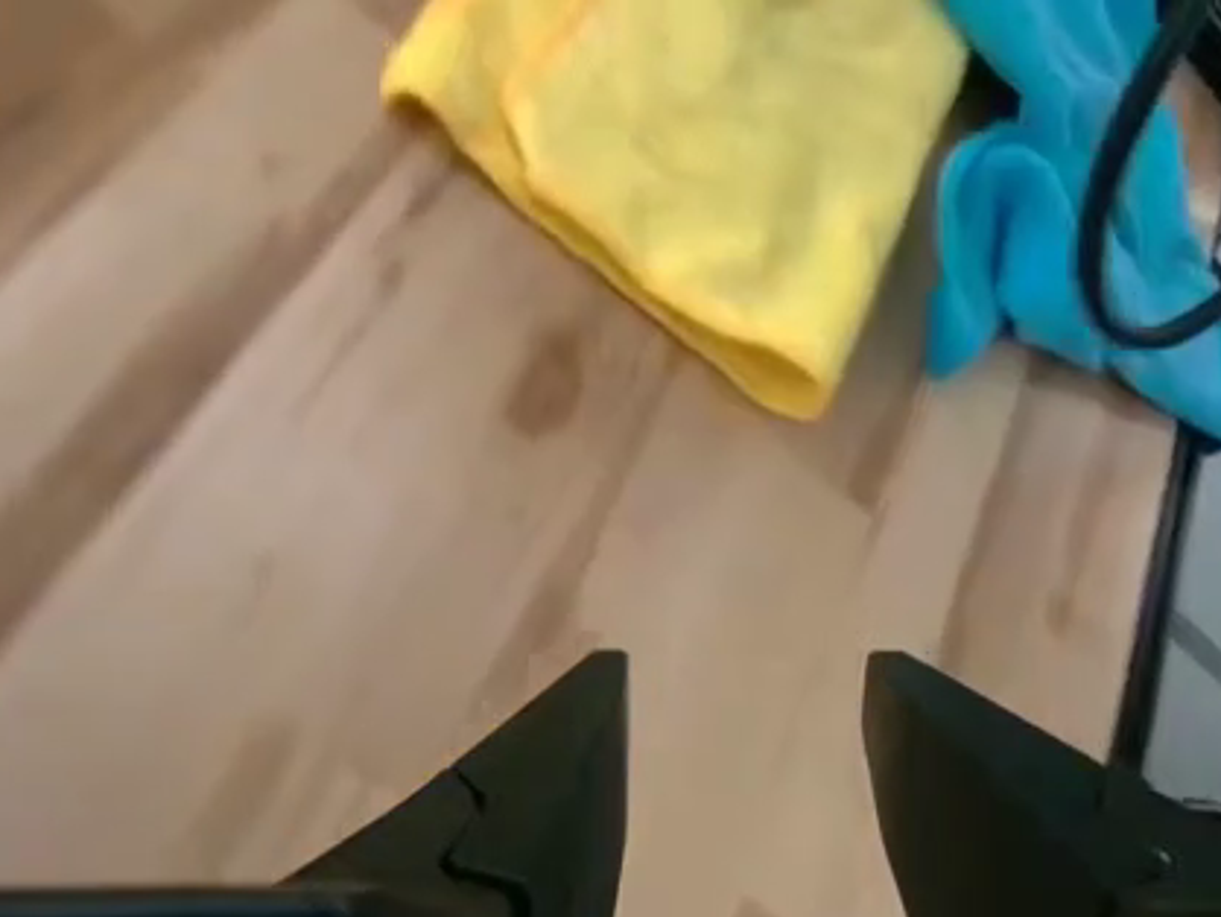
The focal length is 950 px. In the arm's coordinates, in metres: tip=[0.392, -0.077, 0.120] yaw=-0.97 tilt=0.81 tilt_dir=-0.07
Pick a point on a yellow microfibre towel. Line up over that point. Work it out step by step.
Yellow microfibre towel: at (699, 129)
Going straight down, the gripper lands at: (409, 740)
Error right in the image: about 0.073 m
Error up in the image: about 0.184 m
Image right, in the arm's axes = (cos(yaw), sin(yaw)) = (cos(-0.97), sin(-0.97)) = (0.565, -0.825)
Image up, in the arm's axes = (-sin(yaw), cos(yaw)) = (0.825, 0.565)
Move = error right * image right + error up * image up = 0.073 * (0.565, -0.825) + 0.184 * (0.825, 0.565) = (0.193, 0.044) m
Target = tip + move = (0.392, -0.077) + (0.193, 0.044) = (0.585, -0.033) m
Length of the move = sqrt(0.193^2 + 0.044^2) = 0.198 m
Already lined up (within 0.02 m)? 0.198 >= 0.02, so no
